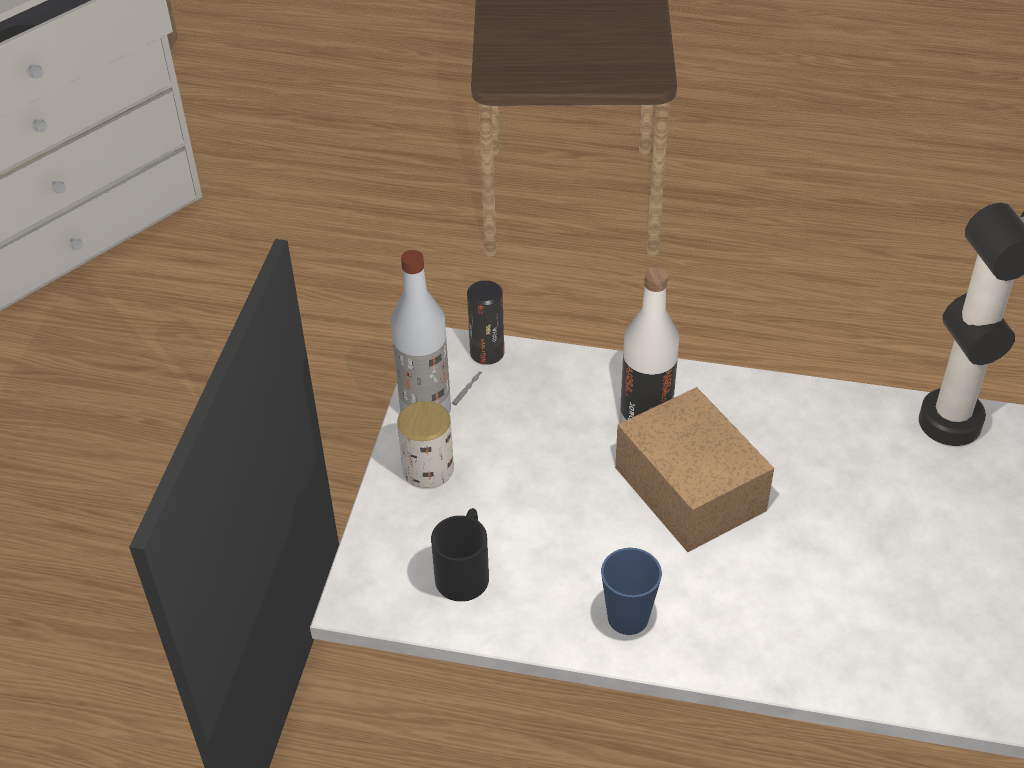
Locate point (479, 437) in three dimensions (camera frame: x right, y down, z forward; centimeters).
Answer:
(-4.8, 7.8, 215.9)

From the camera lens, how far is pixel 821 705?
184.6 cm

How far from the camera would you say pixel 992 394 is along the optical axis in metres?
3.136

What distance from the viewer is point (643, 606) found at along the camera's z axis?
186.6 centimetres

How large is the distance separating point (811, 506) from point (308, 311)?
1.592m

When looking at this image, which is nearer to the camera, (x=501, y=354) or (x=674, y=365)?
(x=674, y=365)

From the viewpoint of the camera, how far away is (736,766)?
100.49 inches

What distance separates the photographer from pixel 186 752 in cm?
258.9

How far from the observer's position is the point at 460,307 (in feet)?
10.977

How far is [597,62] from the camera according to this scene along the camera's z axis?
3.199 meters

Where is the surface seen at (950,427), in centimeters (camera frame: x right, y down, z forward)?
(62.7, 6.2, 211.1)

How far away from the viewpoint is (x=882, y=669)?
74.01 inches

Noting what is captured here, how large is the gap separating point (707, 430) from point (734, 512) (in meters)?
0.119

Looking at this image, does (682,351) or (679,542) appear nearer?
(679,542)

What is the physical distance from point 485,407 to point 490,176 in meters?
1.198

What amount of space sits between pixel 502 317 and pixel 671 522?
0.416m

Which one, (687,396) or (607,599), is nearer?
(607,599)

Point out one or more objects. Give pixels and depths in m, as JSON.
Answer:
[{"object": "box", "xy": [693, 468], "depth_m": 1.989}, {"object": "can", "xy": [426, 444], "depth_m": 2.022}]
